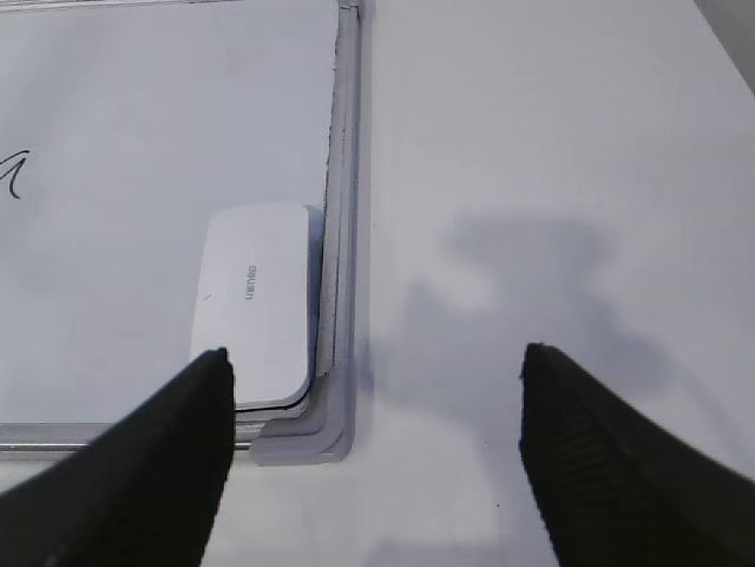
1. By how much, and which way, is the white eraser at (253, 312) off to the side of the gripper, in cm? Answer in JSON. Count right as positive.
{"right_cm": -6.4}
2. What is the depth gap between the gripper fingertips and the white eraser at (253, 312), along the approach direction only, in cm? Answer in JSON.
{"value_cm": 18.2}
